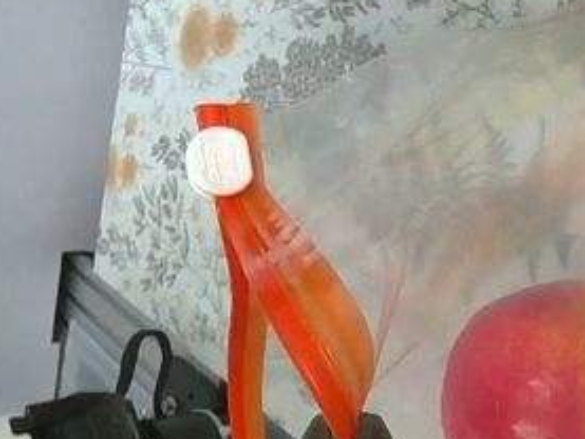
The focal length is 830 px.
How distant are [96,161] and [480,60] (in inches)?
19.00

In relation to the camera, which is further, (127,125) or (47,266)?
(47,266)

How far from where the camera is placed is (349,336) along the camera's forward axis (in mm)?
144

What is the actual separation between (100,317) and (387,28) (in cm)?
42.4

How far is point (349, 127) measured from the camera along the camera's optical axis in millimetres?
492

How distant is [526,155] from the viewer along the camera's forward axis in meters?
0.39

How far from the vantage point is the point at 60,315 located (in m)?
0.84

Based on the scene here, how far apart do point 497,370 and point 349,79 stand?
0.27m

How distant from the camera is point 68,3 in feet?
2.48

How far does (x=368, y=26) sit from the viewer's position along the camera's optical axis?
49.0cm

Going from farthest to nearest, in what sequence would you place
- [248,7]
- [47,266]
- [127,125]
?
[47,266]
[127,125]
[248,7]

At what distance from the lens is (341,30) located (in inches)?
20.06

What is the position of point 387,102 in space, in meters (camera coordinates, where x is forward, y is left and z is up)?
(0.468, -0.053, 0.064)

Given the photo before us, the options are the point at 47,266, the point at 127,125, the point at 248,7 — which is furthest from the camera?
the point at 47,266

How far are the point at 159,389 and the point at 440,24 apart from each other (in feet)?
1.20

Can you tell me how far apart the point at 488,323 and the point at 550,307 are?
0.068 feet

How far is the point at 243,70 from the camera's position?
0.59 metres

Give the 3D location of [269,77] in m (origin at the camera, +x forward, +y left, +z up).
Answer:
(0.569, 0.014, 0.093)

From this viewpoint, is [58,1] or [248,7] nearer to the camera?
[248,7]

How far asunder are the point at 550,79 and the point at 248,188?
0.910ft

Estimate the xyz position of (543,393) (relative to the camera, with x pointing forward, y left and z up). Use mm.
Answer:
(240, -75, -52)

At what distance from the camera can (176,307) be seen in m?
0.66
